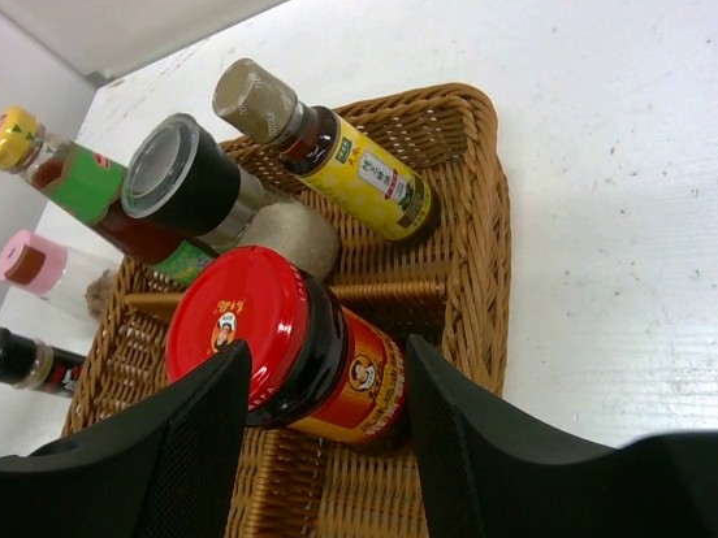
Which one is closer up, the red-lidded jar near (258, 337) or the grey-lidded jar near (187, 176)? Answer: The red-lidded jar.
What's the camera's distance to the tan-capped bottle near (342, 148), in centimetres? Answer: 24.9 cm.
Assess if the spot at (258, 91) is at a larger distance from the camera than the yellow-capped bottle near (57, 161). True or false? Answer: False.
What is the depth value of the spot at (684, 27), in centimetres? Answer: 30.3 cm.
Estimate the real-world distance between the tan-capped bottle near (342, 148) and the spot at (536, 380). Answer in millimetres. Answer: 152 mm.
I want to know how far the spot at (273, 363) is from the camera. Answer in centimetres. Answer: 17.0 cm.
